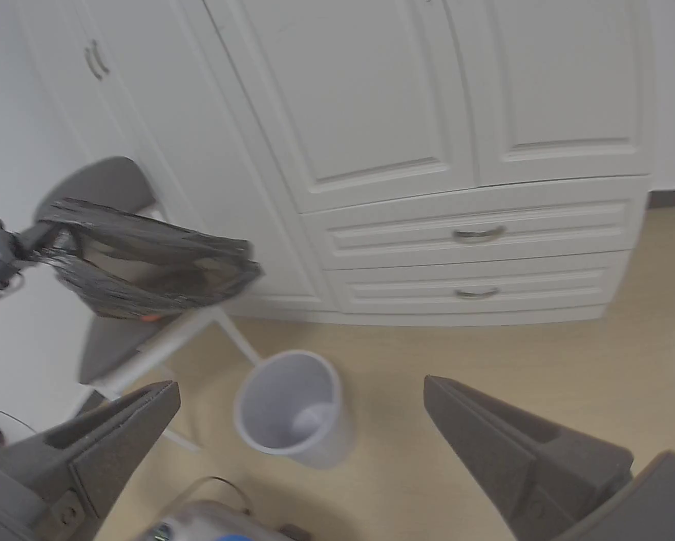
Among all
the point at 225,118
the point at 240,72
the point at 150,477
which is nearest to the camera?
the point at 240,72

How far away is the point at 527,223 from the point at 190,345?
4.060 ft

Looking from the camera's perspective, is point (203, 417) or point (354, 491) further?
point (203, 417)

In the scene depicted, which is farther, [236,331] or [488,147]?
[236,331]

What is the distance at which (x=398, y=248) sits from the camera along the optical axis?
63.1 cm

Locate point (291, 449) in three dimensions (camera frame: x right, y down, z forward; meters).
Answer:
(-0.070, 0.316, 0.415)

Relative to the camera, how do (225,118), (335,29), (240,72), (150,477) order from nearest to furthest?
(335,29), (240,72), (225,118), (150,477)

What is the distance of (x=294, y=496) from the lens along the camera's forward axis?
531 millimetres

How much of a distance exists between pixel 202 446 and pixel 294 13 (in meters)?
1.103

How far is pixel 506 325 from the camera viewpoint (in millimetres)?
720

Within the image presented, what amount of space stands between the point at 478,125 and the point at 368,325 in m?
0.656

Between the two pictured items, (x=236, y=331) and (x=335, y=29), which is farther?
(x=236, y=331)

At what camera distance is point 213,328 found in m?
1.080

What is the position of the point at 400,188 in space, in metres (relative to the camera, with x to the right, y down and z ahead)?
(0.132, -0.164, 0.526)

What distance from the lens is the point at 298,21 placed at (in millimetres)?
339

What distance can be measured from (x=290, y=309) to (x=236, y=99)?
0.686 meters

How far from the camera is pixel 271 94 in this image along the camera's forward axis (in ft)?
1.446

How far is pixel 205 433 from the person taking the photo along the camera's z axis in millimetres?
707

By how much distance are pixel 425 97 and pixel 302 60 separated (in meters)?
0.225

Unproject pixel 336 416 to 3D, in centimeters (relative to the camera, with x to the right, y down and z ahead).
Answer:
(0.5, 26.6, 45.8)

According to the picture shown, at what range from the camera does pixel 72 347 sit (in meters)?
0.767

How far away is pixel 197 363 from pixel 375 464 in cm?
76.0

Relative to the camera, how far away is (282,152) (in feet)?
1.726
